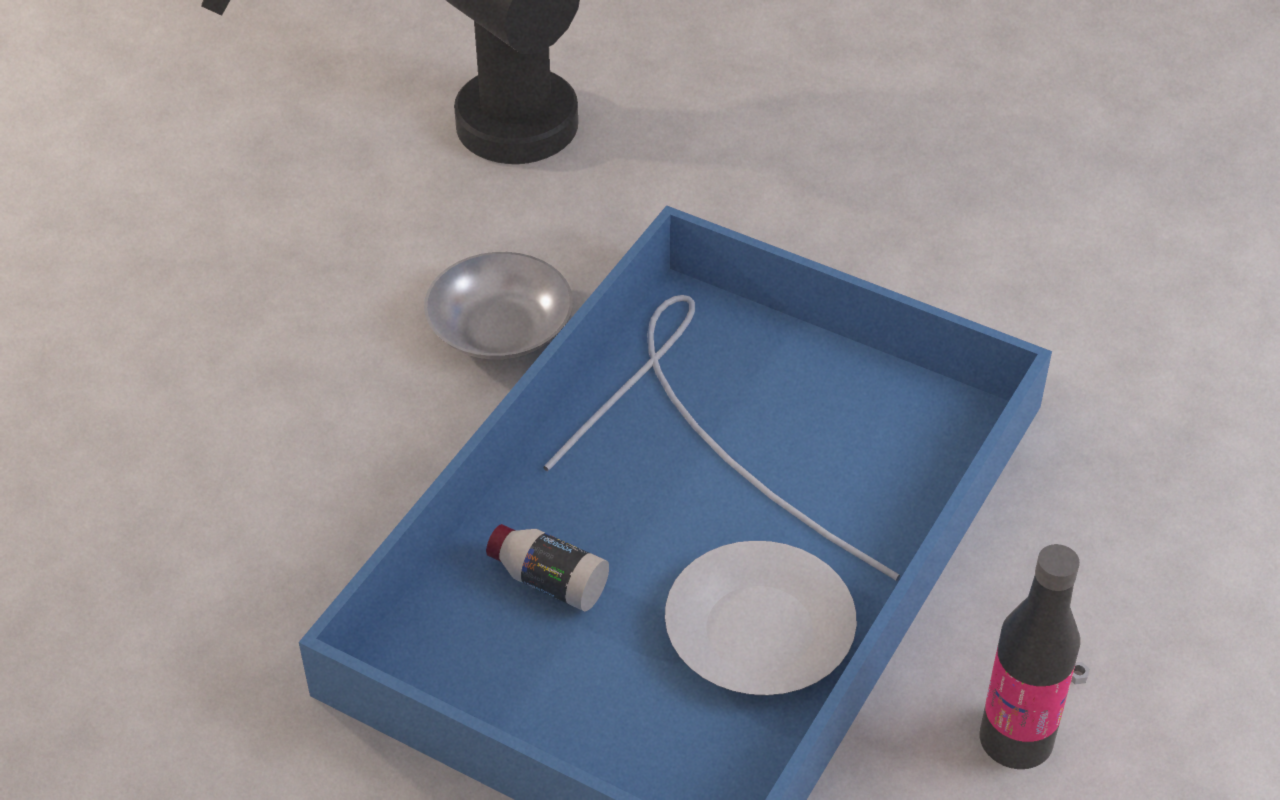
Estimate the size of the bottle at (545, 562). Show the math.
Real size ≈ 10.6 cm
Endpoints: (490, 537), (602, 589)
Size in pixels = √((602 - 490)² + (589 - 537)²) = 123 px
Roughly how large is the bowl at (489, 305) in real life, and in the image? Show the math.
Real size ≈ 14.2 cm
Endpoints: (424, 305), (572, 305)
Size in pixels = 572 - 424 = 148 px
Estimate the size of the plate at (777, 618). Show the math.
Real size ≈ 15.9 cm
Endpoints: (665, 618), (855, 618)
Size in pixels = 855 - 665 = 190 px
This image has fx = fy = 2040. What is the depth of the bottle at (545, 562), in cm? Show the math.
Depth = focal length × real size / size in pixels = 2040 × 10.6 / 123 = 175.8 cm
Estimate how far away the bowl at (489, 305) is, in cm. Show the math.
Depth = focal length × real size / size in pixels = 2040 × 14.2 / 148 = 195.7 cm
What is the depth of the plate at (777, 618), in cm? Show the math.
Depth = focal length × real size / size in pixels = 2040 × 15.9 / 190 = 170.7 cm
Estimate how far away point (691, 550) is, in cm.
177.8
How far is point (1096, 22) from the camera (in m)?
2.298
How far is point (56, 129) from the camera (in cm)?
217.5
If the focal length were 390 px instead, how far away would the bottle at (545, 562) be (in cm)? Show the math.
Depth = focal length × real size / size in pixels = 390 × 10.6 / 123 = 33.6 cm
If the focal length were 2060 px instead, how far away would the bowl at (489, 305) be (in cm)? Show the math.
Depth = focal length × real size / size in pixels = 2060 × 14.2 / 148 = 197.6 cm
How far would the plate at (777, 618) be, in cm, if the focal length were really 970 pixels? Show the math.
Depth = focal length × real size / size in pixels = 970 × 15.9 / 190 = 81.2 cm
